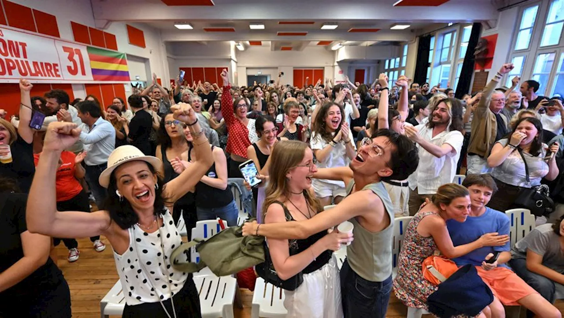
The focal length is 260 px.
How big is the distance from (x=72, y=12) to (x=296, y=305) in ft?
27.0

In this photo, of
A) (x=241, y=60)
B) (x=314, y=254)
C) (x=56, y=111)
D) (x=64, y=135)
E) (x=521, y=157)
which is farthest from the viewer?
(x=241, y=60)

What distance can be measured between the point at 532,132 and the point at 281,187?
2.59m

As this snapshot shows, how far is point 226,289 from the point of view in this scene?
199 cm

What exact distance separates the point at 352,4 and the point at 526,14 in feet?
15.0

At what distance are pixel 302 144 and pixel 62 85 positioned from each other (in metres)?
6.82

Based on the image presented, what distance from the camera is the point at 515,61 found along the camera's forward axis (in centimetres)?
743

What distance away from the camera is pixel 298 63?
1809 centimetres

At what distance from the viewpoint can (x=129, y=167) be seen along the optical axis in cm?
122

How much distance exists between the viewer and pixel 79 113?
10.9 feet

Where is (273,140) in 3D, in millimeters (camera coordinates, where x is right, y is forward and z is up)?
(-86, 2633, 186)

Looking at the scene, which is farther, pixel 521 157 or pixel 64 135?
pixel 521 157

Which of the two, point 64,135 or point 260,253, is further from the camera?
point 260,253

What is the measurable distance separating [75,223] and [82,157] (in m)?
2.15

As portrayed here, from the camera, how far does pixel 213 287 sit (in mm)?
2012

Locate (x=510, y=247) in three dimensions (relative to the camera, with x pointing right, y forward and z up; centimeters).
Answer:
(201, 230, -78)

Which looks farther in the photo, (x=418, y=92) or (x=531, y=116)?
(x=418, y=92)

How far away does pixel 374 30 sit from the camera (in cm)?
1075

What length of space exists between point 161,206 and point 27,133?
2153 millimetres

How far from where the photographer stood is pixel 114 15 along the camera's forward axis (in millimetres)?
7148

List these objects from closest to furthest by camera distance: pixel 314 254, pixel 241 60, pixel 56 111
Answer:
pixel 314 254
pixel 56 111
pixel 241 60

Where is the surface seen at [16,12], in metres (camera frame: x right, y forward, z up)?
(-4.74, 4.67, 2.62)

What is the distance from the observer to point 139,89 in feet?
25.8
